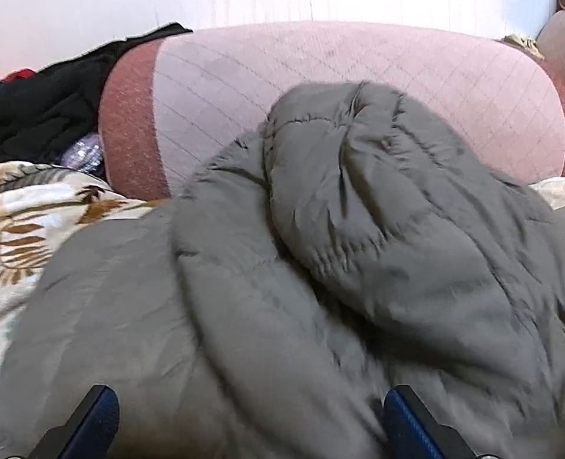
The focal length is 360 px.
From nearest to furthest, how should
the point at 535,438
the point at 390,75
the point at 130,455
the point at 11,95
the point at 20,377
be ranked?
the point at 535,438, the point at 130,455, the point at 20,377, the point at 390,75, the point at 11,95

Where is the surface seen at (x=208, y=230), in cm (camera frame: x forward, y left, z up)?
(17.9, 3.7, 0.0)

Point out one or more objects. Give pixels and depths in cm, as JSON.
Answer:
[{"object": "large grey puffer jacket", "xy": [372, 261], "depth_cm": 12.4}, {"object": "pink quilted backrest cushion", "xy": [313, 72], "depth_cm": 43.6}]

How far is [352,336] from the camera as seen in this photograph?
133mm

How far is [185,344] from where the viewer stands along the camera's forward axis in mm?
147

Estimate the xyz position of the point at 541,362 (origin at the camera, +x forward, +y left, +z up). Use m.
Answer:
(0.098, -0.093, -0.041)

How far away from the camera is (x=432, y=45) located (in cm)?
46.5

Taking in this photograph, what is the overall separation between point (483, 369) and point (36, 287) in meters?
0.25

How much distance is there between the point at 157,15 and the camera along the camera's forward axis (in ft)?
1.99

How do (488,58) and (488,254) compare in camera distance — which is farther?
(488,58)

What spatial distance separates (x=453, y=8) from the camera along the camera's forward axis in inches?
24.50

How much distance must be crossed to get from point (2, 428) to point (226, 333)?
136 millimetres

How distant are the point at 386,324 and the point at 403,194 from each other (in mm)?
47

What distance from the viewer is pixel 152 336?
0.15 m

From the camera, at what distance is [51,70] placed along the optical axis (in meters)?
0.56

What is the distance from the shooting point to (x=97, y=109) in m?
0.50

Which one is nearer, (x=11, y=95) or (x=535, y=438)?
(x=535, y=438)

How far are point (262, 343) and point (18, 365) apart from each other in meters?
0.14
